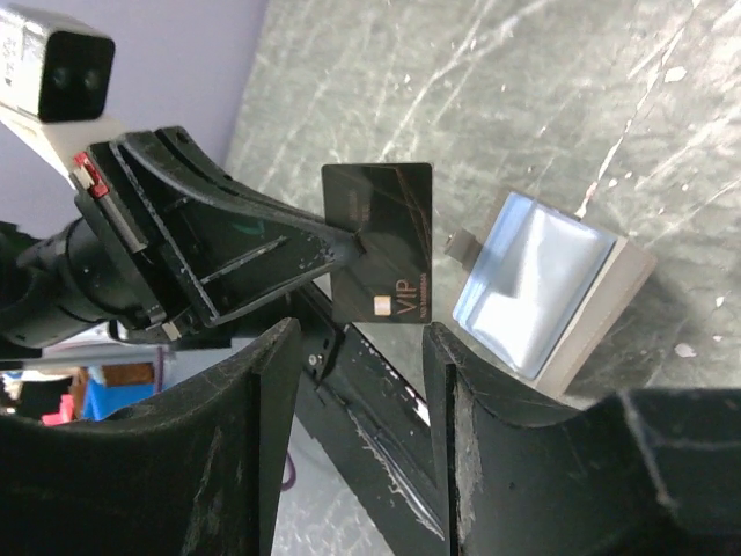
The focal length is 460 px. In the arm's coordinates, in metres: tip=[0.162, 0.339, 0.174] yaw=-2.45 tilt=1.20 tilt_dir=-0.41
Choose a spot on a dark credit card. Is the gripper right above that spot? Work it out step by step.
Dark credit card: at (382, 202)
Where the gripper would land: (592, 324)
Gap right in the image ≈ -0.046 m
Gap up in the image ≈ 0.059 m
Image right, in the arm's axes = (cos(yaw), sin(yaw)) = (cos(-2.45), sin(-2.45)) = (-0.770, -0.638)
Image up, in the arm's axes = (-sin(yaw), cos(yaw)) = (0.638, -0.770)
Move = gap right * image right + gap up * image up = -0.046 * (-0.770, -0.638) + 0.059 * (0.638, -0.770) = (0.073, -0.016) m
Target = tip + move = (0.162, 0.339) + (0.073, -0.016) = (0.235, 0.323) m
Length of the move = sqrt(0.073^2 + (-0.016)^2) = 0.075 m
Lined up (within 0.02 m)? 0.075 >= 0.02, so no
